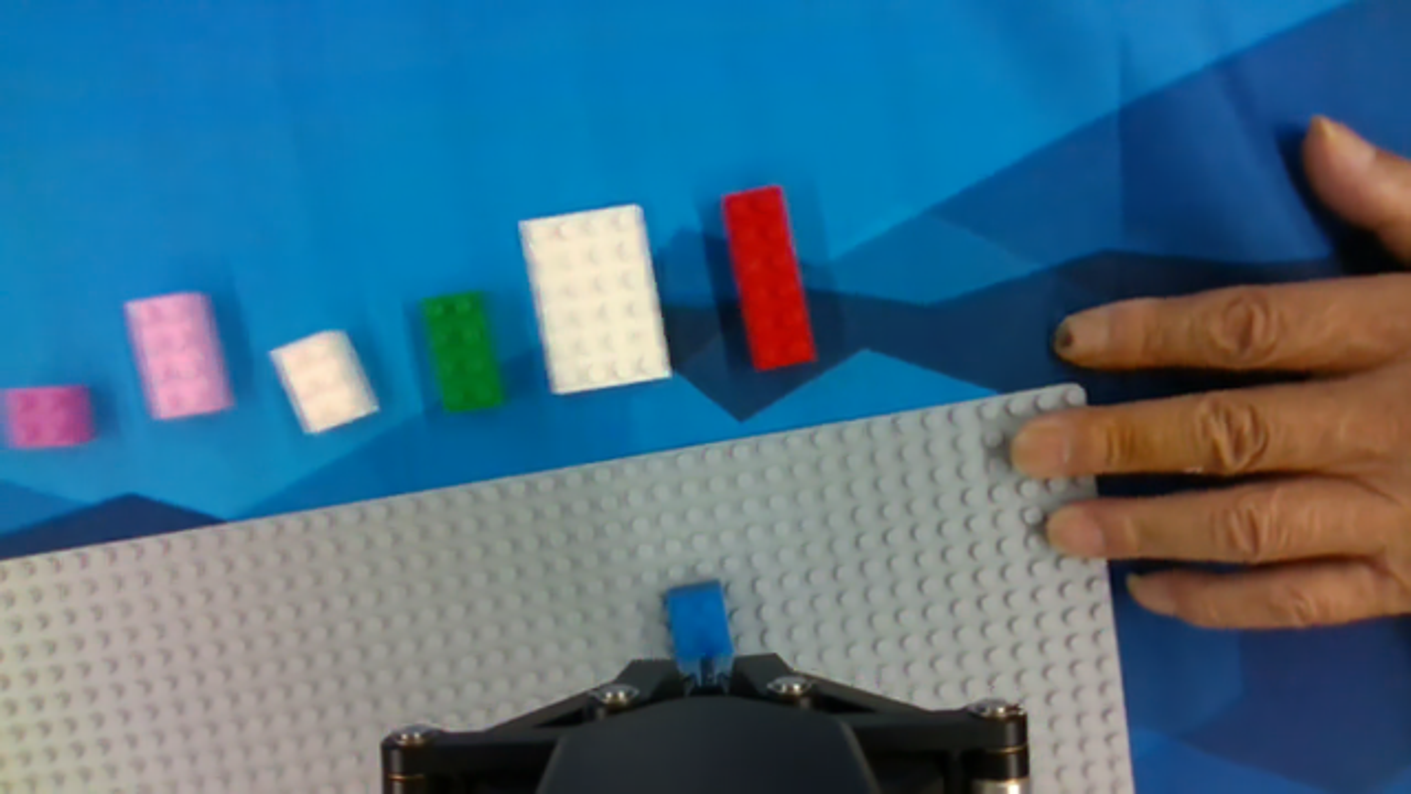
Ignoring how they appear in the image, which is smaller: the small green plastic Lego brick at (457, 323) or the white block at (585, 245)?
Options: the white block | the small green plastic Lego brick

the small green plastic Lego brick

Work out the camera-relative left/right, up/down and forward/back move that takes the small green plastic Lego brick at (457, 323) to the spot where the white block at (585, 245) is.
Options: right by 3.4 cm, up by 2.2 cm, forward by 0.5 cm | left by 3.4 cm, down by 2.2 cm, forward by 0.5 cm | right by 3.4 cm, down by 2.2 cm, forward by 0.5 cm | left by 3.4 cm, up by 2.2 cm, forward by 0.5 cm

right by 3.4 cm, up by 2.2 cm, forward by 0.5 cm

